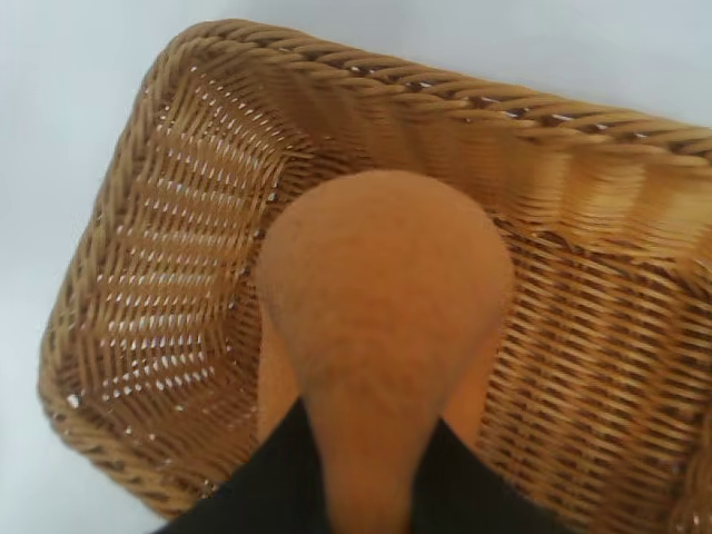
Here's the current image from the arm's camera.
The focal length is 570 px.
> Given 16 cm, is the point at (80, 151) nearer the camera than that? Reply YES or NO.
NO
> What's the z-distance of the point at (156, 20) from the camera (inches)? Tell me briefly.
The point at (156, 20) is at a depth of 14.1 in.
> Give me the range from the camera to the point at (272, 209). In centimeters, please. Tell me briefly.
The distance between the lens and the point at (272, 209) is 30.2 cm.
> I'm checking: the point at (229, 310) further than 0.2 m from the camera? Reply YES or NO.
YES
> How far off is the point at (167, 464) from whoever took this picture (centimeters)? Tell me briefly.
The point at (167, 464) appears at a camera distance of 22.8 cm.
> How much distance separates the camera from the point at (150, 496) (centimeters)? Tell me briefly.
The point at (150, 496) appears at a camera distance of 21.9 cm.
